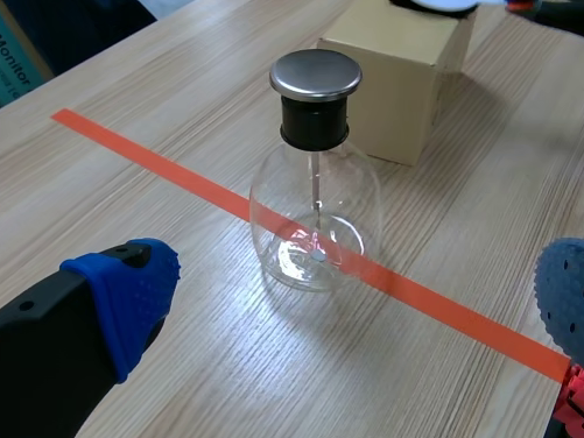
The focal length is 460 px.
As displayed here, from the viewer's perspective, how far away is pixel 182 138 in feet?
1.520

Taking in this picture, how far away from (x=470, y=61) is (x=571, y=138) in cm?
15.5

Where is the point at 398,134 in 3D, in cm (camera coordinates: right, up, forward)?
(9.2, 7.3, 39.6)

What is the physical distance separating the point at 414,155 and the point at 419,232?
3.11 inches

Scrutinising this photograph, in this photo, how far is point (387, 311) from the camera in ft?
1.041

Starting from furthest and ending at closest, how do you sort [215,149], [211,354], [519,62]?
1. [519,62]
2. [215,149]
3. [211,354]

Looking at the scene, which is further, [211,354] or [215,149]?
[215,149]

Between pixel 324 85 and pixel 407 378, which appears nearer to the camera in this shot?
pixel 324 85

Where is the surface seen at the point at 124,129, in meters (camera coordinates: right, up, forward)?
(-0.169, 0.090, 0.479)

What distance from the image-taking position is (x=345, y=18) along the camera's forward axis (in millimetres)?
385

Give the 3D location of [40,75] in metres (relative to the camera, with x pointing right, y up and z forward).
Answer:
(-0.313, 0.179, 0.597)

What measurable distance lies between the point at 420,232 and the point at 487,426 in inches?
6.03

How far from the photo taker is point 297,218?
0.292 m

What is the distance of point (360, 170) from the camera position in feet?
0.960

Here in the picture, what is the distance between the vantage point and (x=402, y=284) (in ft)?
1.086

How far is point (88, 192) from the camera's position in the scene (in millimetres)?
422

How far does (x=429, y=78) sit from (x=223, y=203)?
0.195 metres

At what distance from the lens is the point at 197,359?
307mm

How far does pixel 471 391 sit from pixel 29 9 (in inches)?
24.19

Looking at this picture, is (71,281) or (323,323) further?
(323,323)

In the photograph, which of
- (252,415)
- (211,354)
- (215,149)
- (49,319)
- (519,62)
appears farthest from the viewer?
(519,62)

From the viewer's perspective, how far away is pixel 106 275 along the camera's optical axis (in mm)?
87

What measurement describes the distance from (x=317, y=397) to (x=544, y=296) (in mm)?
207
